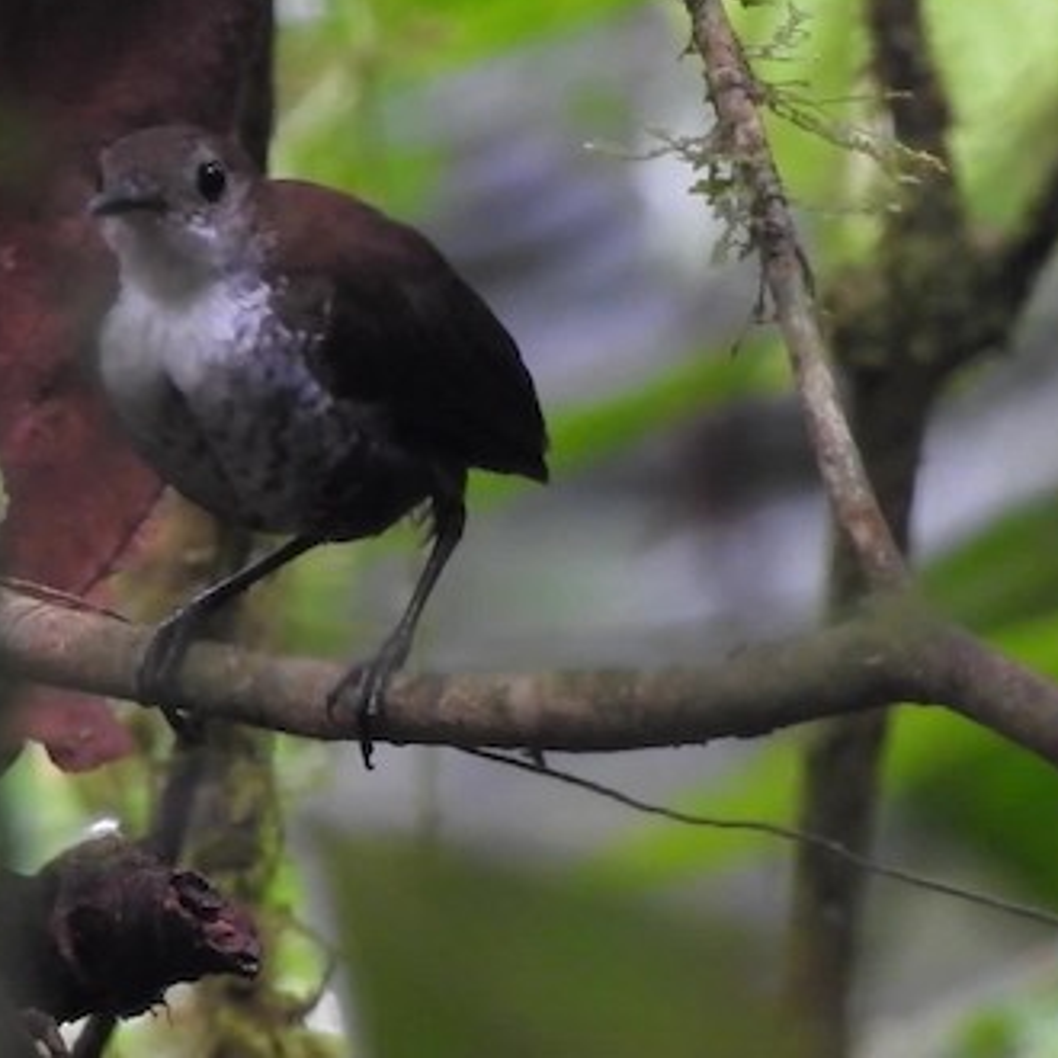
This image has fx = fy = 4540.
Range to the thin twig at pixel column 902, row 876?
60.9 centimetres

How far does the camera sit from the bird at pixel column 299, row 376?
78.9 centimetres

